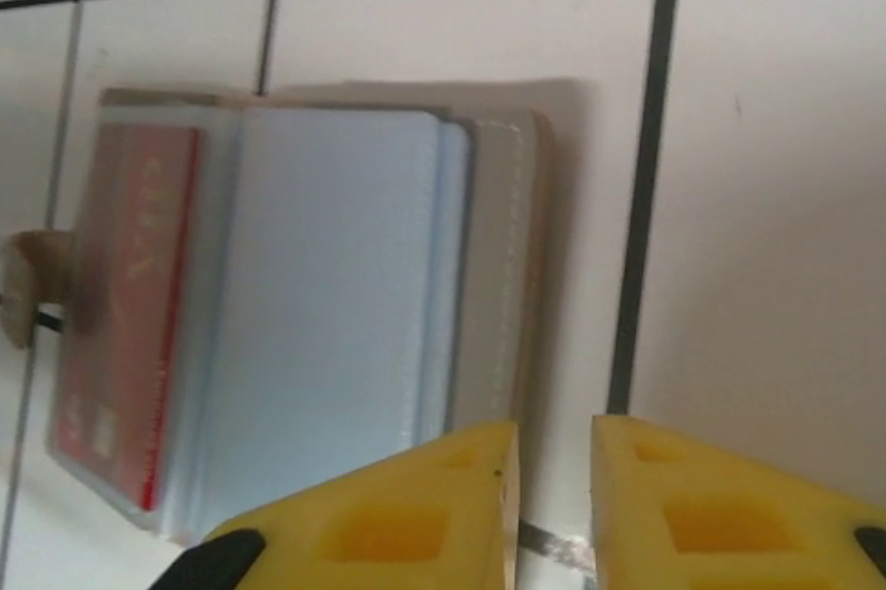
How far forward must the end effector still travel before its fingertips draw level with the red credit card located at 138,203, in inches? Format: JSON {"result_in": 3.4}
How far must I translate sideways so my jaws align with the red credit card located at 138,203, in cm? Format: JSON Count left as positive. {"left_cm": 9.9}
